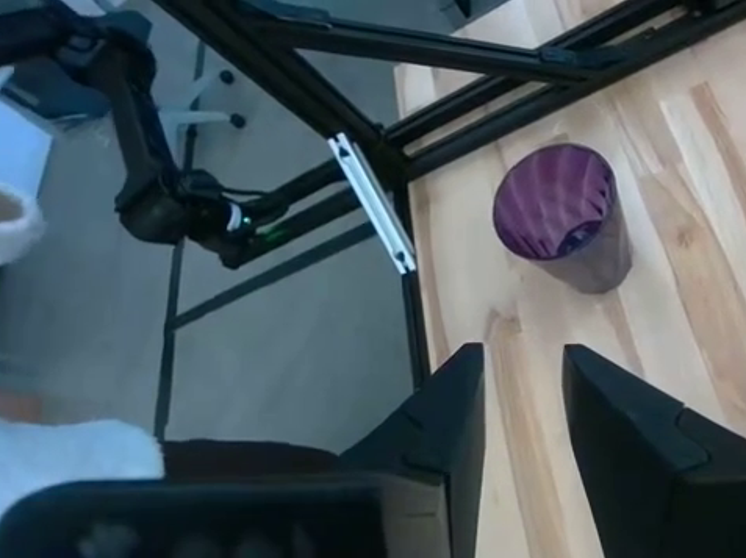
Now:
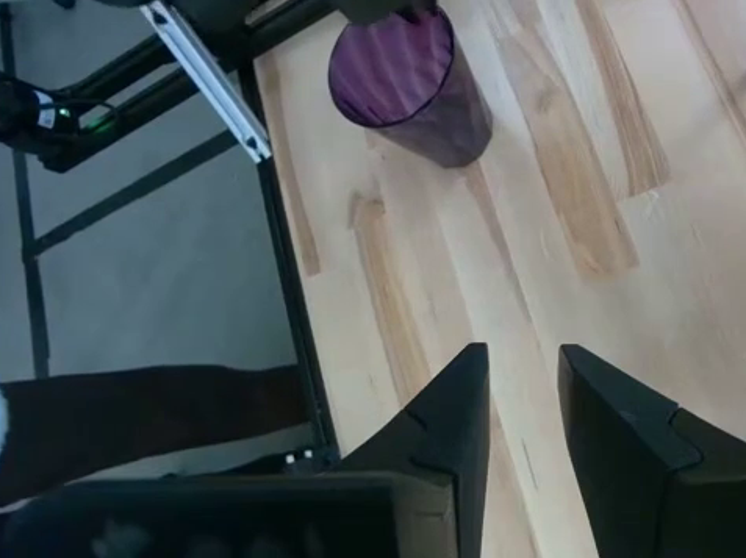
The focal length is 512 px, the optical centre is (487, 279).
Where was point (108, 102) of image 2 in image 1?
[284, 211]
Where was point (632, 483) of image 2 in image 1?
on the gripper
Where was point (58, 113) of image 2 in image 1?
[243, 220]
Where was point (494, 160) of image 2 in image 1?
[633, 289]
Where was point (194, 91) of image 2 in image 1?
[356, 207]
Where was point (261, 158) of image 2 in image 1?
[406, 270]
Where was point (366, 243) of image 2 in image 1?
[500, 358]
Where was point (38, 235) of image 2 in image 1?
[179, 312]
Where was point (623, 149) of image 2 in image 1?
out of view
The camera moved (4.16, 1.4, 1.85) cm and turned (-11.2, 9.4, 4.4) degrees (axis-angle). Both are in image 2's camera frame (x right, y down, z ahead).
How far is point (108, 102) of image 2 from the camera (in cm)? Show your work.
Match in image 1: (284, 211)
Lens distortion: small
Without the rotation = (284, 211) rotated by (11.2, -9.4, -4.4) degrees = (157, 116)
Shift in x = 157 - 108 = 49 px
Pixels from centre = 157 - 487 = -330 px
Depth = (focal length * move right - pixels from centre * move ahead) / shift = (512 * 4.16 - (-330) * 1.85) / 49 = (2129.92 - (-610.5)) / 49 = 2740.42 / 49 = 55.9 cm
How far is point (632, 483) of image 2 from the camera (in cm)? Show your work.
Match in image 1: it moves with the camera, so can't triangulate
Estimated depth ~ 7.2 cm
